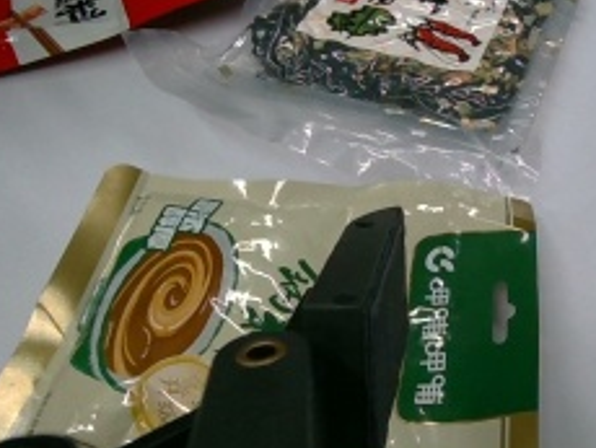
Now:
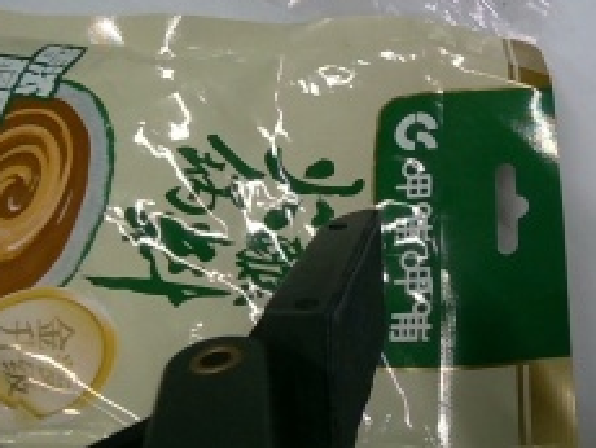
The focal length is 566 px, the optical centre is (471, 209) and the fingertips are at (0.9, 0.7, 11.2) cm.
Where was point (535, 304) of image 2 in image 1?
[515, 376]
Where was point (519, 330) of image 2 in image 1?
[503, 394]
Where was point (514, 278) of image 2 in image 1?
[502, 360]
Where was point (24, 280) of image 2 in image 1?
[177, 350]
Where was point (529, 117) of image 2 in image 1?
[519, 250]
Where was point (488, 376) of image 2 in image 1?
[480, 427]
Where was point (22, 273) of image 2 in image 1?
[176, 344]
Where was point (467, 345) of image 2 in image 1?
[467, 405]
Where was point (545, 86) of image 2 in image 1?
[531, 229]
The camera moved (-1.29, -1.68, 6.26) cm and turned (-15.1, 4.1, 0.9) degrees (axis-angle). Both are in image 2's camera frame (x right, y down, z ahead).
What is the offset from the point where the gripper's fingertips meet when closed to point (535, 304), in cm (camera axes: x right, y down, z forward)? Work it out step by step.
Same point in image 1: (515, 376)
Lens distortion: small
Without the rotation = (515, 376) rotated by (15.1, -4.1, -0.9) degrees = (475, 222)
Shift in y = 222 - 304 = -82 px
Pixels from centre = 222 - 209 = 13 px
Depth = (focal length * move down - pixels from centre * move ahead) / shift = (566 * (-1.68) - 13 * 6.26) / (-82) = (-950.88 - 81.38) / (-82) = -1032.26 / (-82) = 12.6 cm
Right of the camera = (x - centre x) * depth / focal length = (535 - 471) * 12.6 / 566 = 1.4 cm
Down from the camera = (y - centre y) * depth / focal length = (304 - 209) * 12.6 / 566 = 2.1 cm
Offset = (right, down, depth) - fingertips = (1.4, 2.1, 12.6) - (0.9, 0.7, 11.2) = (0.5, 1.4, 1.4) cm
Between the fingers? maybe
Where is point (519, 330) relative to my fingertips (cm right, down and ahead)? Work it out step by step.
Same point in image 1: (503, 394)
Lens distortion: small
Without the rotation = (503, 394) rotated by (15.1, -4.1, -0.9) degrees = (463, 238)
Shift in y = 238 - 330 = -92 px
Pixels from centre = 238 - 209 = 29 px
Depth = (focal length * move down - pixels from centre * move ahead) / shift = (566 * (-1.68) - 29 * 6.26) / (-92) = (-950.88 - 181.54) / (-92) = -1132.42 / (-92) = 12.3 cm
Right of the camera = (x - centre x) * depth / focal length = (519 - 471) * 12.3 / 566 = 1.0 cm
Down from the camera = (y - centre y) * depth / focal length = (330 - 209) * 12.3 / 566 = 2.6 cm
Offset = (right, down, depth) - fingertips = (1.0, 2.6, 12.3) - (0.9, 0.7, 11.2) = (0.1, 1.9, 1.1) cm
Between the fingers? no
